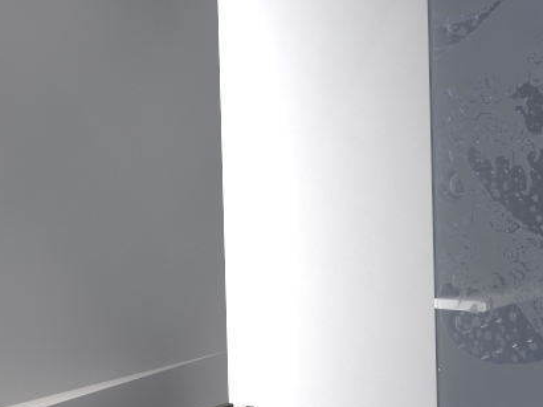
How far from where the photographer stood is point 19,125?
2.38 m

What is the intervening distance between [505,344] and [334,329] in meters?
0.64

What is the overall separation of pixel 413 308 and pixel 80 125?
1518mm

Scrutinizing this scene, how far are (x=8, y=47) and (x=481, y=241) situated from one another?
165cm

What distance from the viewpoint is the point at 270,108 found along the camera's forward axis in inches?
157

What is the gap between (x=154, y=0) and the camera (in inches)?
105

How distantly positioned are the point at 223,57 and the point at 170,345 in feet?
5.27

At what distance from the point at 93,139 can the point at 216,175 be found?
0.39 meters

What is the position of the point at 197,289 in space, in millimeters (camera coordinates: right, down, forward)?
(-169, 200, 2789)

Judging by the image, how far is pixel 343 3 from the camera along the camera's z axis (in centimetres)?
376

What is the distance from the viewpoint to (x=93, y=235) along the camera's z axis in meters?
2.54

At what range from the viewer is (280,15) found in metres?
3.93

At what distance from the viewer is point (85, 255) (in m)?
2.52

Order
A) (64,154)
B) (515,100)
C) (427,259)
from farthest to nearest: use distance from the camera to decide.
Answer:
1. (427,259)
2. (515,100)
3. (64,154)

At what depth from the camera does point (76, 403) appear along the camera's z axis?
243 cm

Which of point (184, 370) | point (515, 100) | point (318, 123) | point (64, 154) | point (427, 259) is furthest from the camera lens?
point (318, 123)

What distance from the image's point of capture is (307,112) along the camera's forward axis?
3.88m

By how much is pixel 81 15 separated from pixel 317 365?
178cm

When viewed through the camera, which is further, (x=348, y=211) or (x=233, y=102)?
(x=233, y=102)

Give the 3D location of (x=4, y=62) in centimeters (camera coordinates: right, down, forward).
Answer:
(-52, -28, 235)

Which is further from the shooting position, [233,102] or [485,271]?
[233,102]

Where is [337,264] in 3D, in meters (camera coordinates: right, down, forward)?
(0.22, 0.20, 3.84)

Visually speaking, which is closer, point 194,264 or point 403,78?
point 194,264
